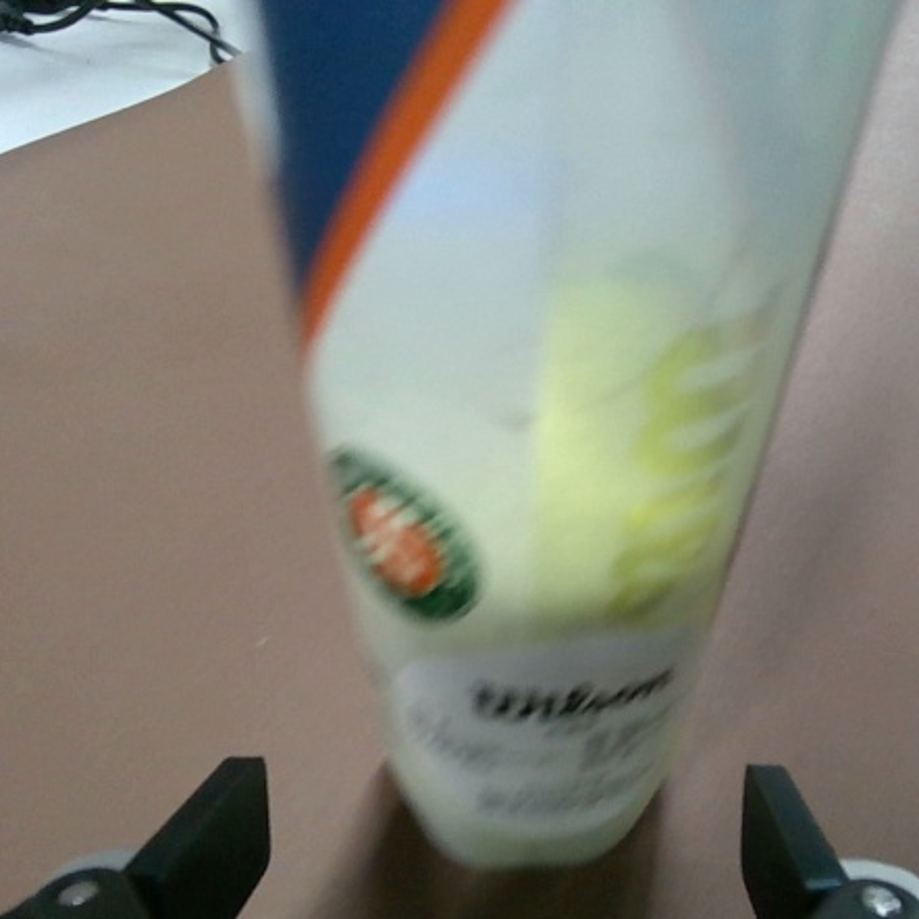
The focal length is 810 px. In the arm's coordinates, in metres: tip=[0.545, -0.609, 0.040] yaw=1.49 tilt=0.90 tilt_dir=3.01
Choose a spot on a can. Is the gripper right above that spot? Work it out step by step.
Can: pixel (552, 416)
Where the gripper would land: (506, 812)
Offset right in the image ~ 0.005 m
Offset up in the image ~ 0.000 m
Image right, in the arm's axes = (cos(yaw), sin(yaw)) = (cos(1.49), sin(1.49)) = (0.081, 0.997)
Image up, in the arm's axes = (-sin(yaw), cos(yaw)) = (-0.997, 0.081)
Move = offset right * image right + offset up * image up = 0.005 * (0.081, 0.997) + 0.000 * (-0.997, 0.081) = (0.000, 0.005) m
New position = tip + move = (0.545, -0.609) + (0.000, 0.005) = (0.545, -0.604) m
Distance to move = sqrt(0.000**2 + 0.005**2) = 0.005 m
Lined up (within 0.02 m)? 0.005 < 0.02, so yes
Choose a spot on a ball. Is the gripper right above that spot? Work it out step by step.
Ball: pixel (647, 445)
Where the gripper would land: (506, 812)
Offset right in the image ~ 0.017 m
Offset up in the image ~ 0.002 m
Image right, in the arm's axes = (cos(yaw), sin(yaw)) = (cos(1.49), sin(1.49)) = (0.081, 0.997)
Image up, in the arm's axes = (-sin(yaw), cos(yaw)) = (-0.997, 0.081)
Move = offset right * image right + offset up * image up = 0.017 * (0.081, 0.997) + 0.002 * (-0.997, 0.081) = (-0.001, 0.017) m
New position = tip + move = (0.545, -0.609) + (-0.001, 0.017) = (0.544, -0.592) m
Distance to move = sqrt((-0.001)**2 + 0.017**2) = 0.017 m
Lined up (within 0.02 m)? 0.017 < 0.02, so yes
